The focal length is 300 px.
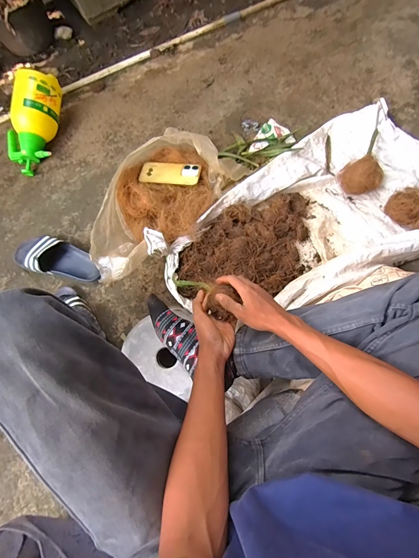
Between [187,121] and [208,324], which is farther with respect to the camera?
[187,121]

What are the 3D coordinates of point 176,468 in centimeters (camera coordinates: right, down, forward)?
(-4.0, 22.9, 36.6)

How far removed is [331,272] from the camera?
0.69 m

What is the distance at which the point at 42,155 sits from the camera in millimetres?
902

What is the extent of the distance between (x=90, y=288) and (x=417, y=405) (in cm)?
74.0

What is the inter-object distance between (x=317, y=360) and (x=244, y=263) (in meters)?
0.34

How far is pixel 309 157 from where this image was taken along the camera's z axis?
0.90 metres

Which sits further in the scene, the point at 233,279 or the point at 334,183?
the point at 334,183

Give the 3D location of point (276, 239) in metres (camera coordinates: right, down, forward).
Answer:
(0.173, -0.101, 0.781)

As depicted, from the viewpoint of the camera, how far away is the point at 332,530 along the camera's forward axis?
0.31 metres

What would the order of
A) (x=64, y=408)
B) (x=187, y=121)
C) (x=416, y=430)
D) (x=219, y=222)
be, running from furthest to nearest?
(x=187, y=121) > (x=219, y=222) > (x=416, y=430) > (x=64, y=408)

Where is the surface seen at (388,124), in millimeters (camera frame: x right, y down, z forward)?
(525, -454, 888)

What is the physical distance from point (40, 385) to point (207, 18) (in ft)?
4.28

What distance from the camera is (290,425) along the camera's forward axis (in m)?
0.46

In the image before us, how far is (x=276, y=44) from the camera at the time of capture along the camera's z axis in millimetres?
1053

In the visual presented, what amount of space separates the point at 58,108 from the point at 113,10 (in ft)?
1.56

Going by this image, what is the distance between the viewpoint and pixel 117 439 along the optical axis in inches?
12.70

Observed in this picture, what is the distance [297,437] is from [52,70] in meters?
1.31

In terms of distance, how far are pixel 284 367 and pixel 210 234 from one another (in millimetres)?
400

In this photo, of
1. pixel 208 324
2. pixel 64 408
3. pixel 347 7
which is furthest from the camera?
pixel 347 7

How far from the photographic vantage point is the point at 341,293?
0.63 meters

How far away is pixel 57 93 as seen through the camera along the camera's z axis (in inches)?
35.83

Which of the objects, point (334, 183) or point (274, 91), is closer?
point (334, 183)
